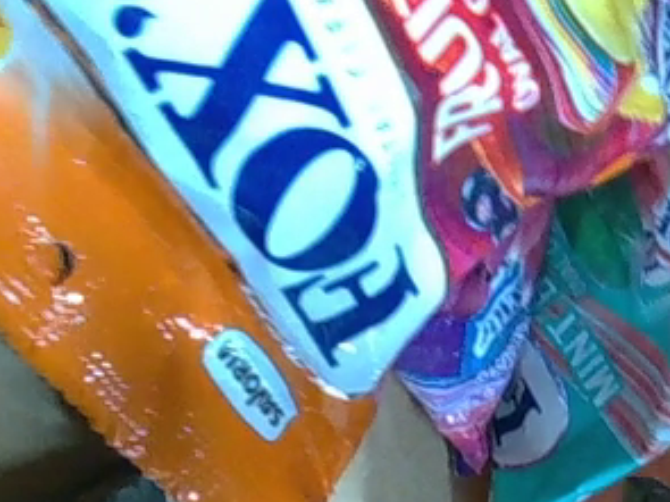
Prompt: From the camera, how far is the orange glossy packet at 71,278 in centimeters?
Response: 11.6 cm.

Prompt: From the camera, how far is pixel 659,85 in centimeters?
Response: 14.9 cm.

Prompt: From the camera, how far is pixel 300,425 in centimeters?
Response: 14.0 cm.

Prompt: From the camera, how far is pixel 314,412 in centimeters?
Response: 14.3 cm.

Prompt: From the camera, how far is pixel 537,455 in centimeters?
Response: 23.0 cm.

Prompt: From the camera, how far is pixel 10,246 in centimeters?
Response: 11.1 cm.

